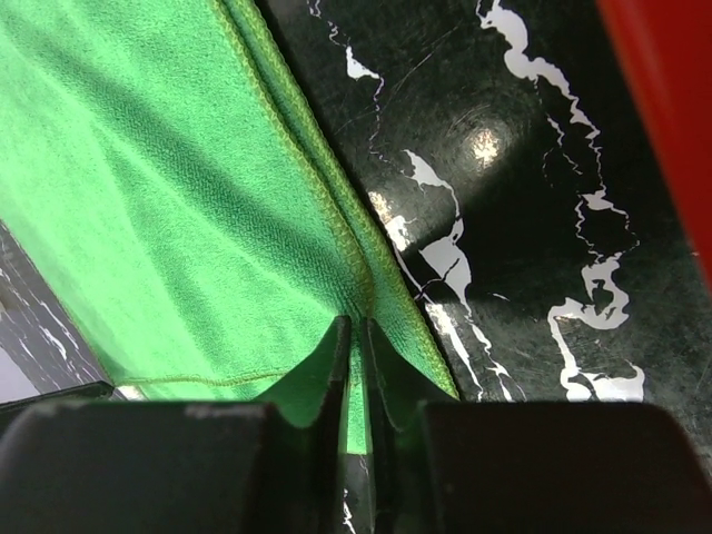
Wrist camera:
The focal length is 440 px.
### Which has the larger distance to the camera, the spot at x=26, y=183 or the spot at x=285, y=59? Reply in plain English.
Of the spot at x=26, y=183 and the spot at x=285, y=59, the camera is farther from the spot at x=26, y=183.

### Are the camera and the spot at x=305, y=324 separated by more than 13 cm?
Yes

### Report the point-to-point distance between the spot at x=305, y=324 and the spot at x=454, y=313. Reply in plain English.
The straight-line distance between the spot at x=305, y=324 and the spot at x=454, y=313 is 6.4 cm.

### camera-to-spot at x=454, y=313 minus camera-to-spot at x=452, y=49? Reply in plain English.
In this image, the spot at x=454, y=313 is behind the spot at x=452, y=49 by roughly 3.9 cm.

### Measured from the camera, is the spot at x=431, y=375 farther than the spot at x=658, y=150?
Yes

